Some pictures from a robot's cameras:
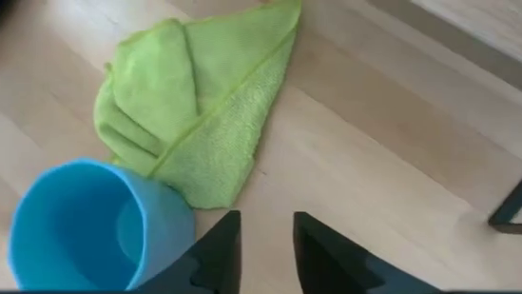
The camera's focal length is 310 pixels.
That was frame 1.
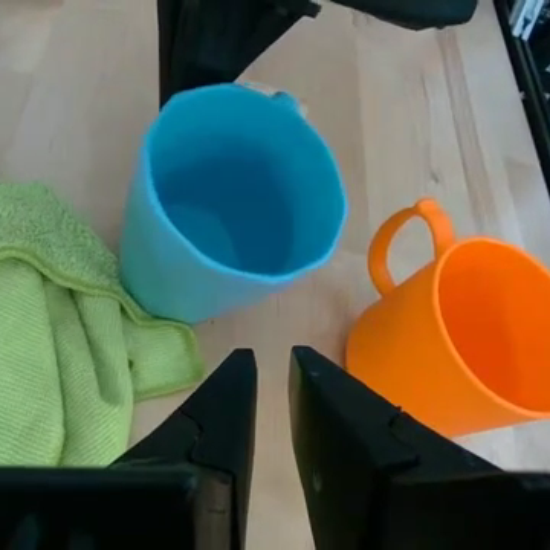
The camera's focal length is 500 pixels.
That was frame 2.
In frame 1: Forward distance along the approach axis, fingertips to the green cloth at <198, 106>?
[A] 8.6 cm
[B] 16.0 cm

[B]

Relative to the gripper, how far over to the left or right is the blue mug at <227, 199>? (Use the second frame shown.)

0.9 cm to the left

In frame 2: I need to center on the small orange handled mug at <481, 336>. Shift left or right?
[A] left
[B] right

[B]

